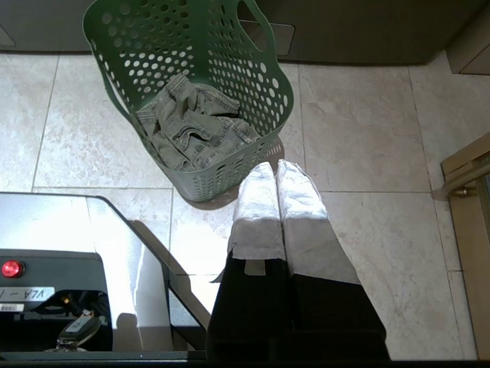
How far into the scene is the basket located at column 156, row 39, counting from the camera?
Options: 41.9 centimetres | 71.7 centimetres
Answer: 71.7 centimetres
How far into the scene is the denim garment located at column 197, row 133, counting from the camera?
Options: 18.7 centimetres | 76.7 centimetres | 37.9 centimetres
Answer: 76.7 centimetres
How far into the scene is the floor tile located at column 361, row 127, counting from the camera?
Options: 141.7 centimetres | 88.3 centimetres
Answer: 88.3 centimetres
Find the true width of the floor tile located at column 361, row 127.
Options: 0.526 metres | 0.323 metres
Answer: 0.323 metres
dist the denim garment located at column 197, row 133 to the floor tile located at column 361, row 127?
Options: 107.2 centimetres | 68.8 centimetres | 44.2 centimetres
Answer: 44.2 centimetres
